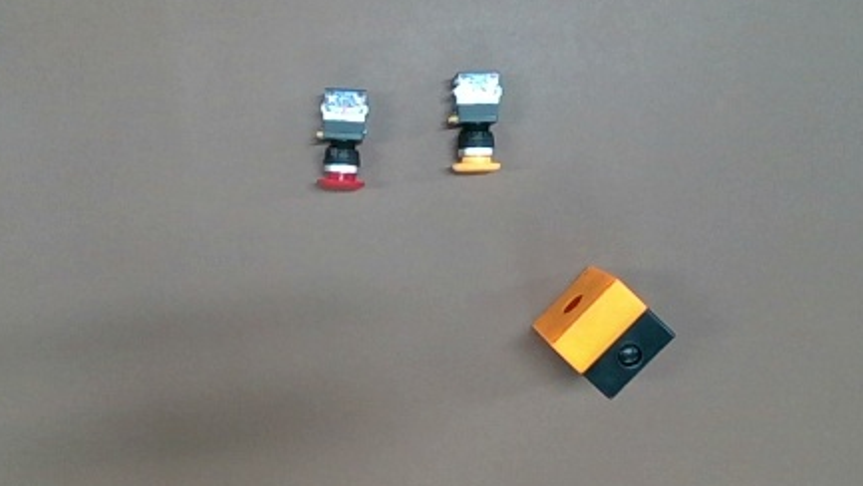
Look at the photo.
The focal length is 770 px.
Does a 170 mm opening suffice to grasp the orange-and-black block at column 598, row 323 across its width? yes
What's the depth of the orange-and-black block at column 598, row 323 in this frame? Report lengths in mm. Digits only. 585
